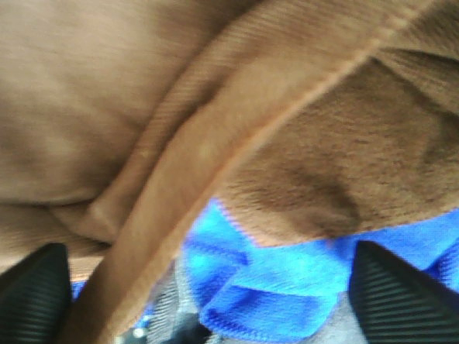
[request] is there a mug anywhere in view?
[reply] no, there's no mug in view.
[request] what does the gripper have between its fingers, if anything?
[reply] it doesn't look like it's gripping anything, though a fold of brown fabric rises up close between the dark fingertips.
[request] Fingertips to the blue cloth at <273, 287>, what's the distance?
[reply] The gap is 4.4 cm.
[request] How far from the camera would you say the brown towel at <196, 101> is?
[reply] 10.6 cm from the camera.
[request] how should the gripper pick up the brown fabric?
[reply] pinch a raised fold gently
